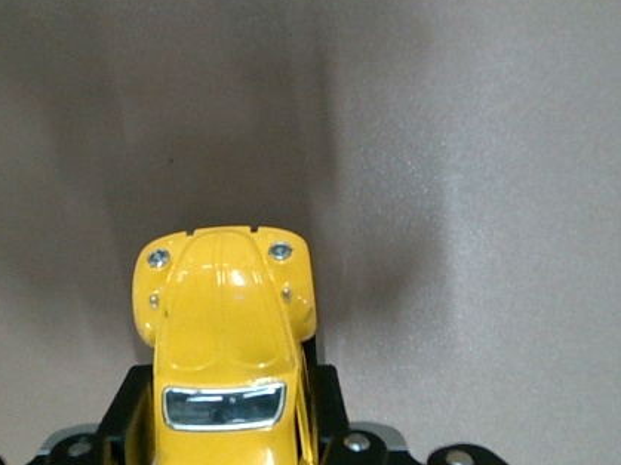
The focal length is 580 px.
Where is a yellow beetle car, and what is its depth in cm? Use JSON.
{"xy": [224, 295], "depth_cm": 12.9}
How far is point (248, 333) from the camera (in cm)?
12.6
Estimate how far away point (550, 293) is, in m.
0.155
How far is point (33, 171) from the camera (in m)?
0.161
